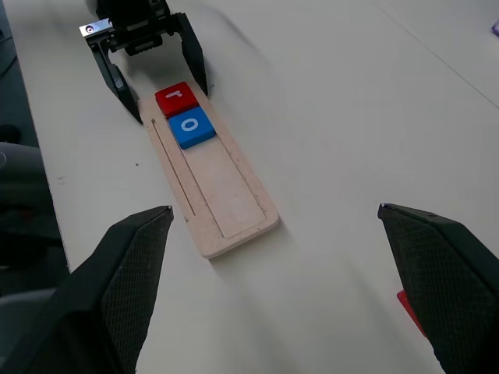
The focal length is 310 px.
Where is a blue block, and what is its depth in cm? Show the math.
Location: (191, 126)
Edge pixels: (173, 135), (208, 119)
Span in the image = √((208 - 173)² + (135 - 119)²) = 38 px
True span ≈ 3.2 cm
Distance = focal length · true span / span in the image = 310 · 3.2 / 38 = 26.1 cm
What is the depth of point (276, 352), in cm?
19.2
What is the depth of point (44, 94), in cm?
29.1
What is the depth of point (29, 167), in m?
0.438
